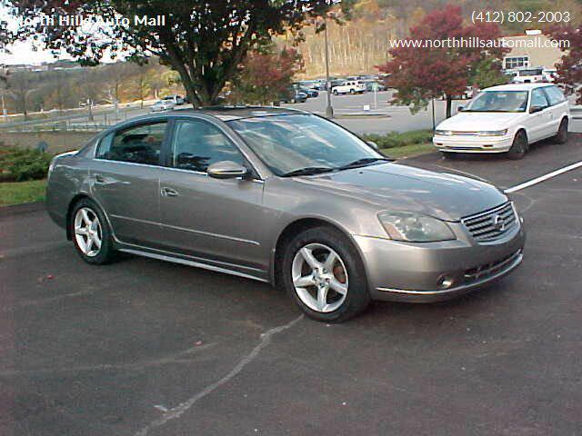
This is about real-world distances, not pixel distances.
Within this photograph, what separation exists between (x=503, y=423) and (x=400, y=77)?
1986 centimetres

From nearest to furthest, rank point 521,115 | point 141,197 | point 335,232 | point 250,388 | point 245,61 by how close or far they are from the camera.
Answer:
point 250,388 → point 335,232 → point 141,197 → point 521,115 → point 245,61

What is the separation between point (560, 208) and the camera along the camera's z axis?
9.33m

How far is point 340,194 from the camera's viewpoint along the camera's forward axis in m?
5.27

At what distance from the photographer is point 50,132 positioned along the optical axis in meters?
34.5

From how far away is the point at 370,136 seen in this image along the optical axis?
2078 centimetres

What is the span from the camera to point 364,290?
5027 mm

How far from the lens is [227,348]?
4.81 m

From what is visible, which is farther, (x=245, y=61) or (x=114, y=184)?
(x=245, y=61)

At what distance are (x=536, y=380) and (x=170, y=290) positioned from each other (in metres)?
3.26

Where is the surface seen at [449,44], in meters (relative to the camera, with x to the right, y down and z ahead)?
(5.03, -5.52, 22.61)

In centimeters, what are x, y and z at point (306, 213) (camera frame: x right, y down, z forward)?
(11, -4, 529)

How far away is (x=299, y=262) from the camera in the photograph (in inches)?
211

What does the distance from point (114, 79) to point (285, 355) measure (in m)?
32.5

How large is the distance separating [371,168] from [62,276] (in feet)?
10.2

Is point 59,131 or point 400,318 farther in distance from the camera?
point 59,131

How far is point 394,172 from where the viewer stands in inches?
231

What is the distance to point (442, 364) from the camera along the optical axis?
4391 millimetres

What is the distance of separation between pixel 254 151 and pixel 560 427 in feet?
10.8

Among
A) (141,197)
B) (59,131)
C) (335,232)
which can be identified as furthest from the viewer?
(59,131)

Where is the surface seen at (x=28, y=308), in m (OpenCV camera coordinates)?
(-2.14, 0.74, 5.82)

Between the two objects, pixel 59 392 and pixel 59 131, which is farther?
pixel 59 131

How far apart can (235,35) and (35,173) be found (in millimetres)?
4986
